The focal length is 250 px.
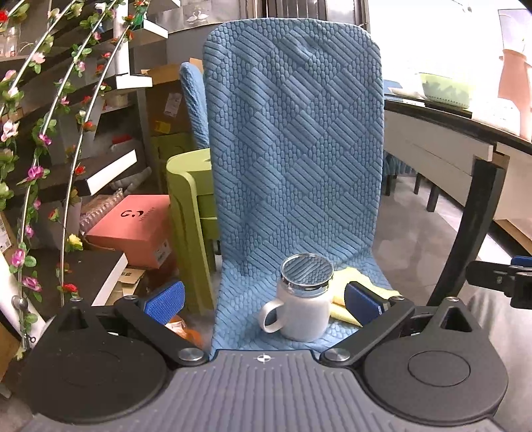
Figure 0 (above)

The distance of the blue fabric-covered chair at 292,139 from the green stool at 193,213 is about 30.7 cm.
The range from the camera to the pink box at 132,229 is 73.5 cm.
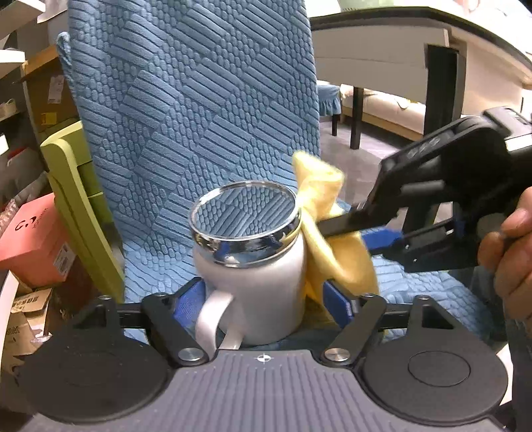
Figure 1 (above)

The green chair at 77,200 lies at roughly 35.3 cm from the camera.
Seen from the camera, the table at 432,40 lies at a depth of 24.8 cm.
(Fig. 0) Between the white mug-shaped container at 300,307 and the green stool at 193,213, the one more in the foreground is the white mug-shaped container.
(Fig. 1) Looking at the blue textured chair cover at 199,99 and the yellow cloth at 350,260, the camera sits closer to the yellow cloth.
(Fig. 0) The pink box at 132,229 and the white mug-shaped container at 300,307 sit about 64.2 cm from each other.
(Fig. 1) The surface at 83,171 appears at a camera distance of 34.9 cm.
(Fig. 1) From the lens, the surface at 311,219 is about 17.9 cm away.
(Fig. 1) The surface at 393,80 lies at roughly 37.6 cm from the camera.
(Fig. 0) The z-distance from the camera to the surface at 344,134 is 42.9 cm.
